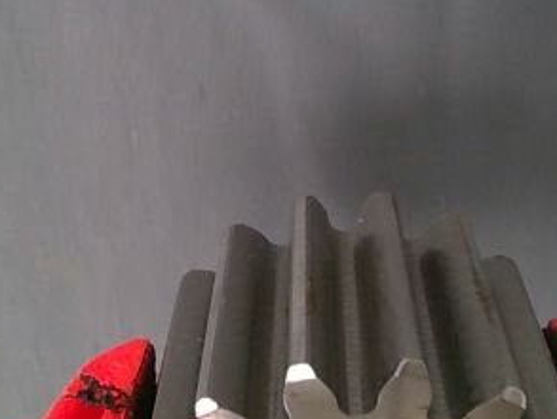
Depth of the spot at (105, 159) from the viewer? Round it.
16 cm
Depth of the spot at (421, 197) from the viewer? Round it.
17 cm
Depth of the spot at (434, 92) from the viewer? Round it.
16 cm
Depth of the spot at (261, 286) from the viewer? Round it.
9 cm
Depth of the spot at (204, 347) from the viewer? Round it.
8 cm
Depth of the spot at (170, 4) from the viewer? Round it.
15 cm
